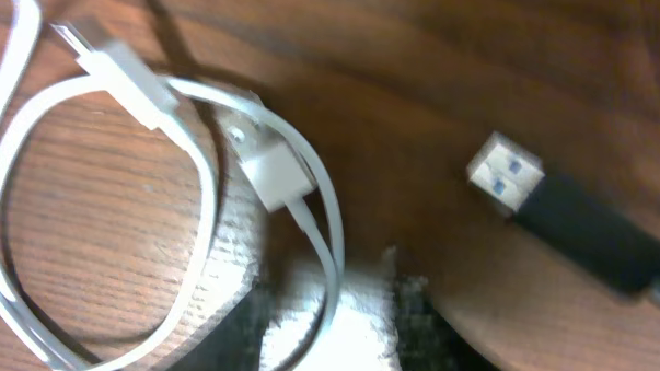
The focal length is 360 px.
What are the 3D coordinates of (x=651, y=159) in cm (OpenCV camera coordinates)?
(7.5, -0.6, 8.3)

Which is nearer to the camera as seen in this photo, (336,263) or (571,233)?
(571,233)

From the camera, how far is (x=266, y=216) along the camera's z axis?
95mm

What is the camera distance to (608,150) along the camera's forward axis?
0.08 meters

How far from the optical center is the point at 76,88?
0.291 ft

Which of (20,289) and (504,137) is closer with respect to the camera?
(504,137)

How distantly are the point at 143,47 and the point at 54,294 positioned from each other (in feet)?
0.27

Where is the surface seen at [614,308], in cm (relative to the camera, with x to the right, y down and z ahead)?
(7.4, 3.2, 9.2)

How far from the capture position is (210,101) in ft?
0.28

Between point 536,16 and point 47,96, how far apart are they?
0.12 m

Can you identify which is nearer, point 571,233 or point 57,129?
point 571,233

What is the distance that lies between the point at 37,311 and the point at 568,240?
0.15 m

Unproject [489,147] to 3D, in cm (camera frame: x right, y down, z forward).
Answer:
(3.7, -0.9, 8.4)

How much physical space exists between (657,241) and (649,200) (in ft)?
0.07

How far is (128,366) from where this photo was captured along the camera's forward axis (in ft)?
0.36

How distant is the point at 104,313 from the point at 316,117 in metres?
0.09

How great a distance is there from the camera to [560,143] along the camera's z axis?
8.4 centimetres

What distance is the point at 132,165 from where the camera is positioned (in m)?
0.10

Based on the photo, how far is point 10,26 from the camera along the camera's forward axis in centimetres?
8.9

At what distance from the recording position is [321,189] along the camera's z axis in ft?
0.30
